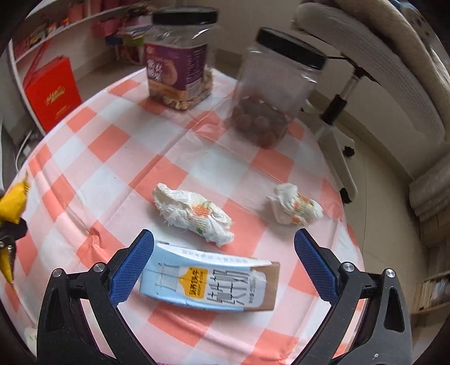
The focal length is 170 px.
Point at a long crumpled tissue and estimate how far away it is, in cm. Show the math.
Location: (194, 213)
Opposite edges: (186, 229), (201, 195)
Size in the image = √((201 - 186)² + (229 - 195)²) = 37 px
True size ≈ 3.7 cm
Depth = focal length · true size / size in the image = 170 · 3.7 / 37 = 17.0 cm
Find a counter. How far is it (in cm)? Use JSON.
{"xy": [112, 140], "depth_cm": 21.1}
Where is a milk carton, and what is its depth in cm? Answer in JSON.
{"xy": [208, 281], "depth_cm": 12.7}
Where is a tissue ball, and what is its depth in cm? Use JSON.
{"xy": [292, 208], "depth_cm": 17.6}
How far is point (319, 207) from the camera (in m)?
0.180
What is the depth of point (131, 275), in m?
0.074
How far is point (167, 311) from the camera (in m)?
0.130
